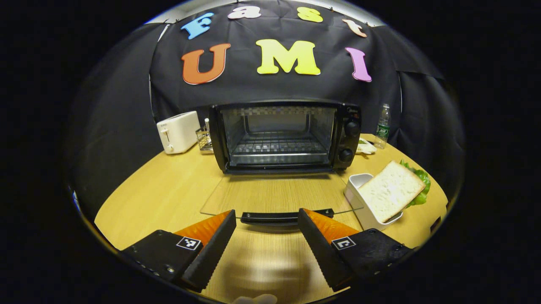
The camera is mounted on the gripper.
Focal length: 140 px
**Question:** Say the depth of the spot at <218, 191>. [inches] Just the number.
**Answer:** 11.8

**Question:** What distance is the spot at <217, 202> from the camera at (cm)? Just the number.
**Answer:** 26.6

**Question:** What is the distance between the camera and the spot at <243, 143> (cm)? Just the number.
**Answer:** 41.1

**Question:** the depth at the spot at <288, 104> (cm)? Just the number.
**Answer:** 24.8

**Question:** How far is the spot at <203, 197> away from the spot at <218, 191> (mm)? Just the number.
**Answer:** 41

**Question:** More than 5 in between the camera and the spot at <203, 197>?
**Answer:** Yes.

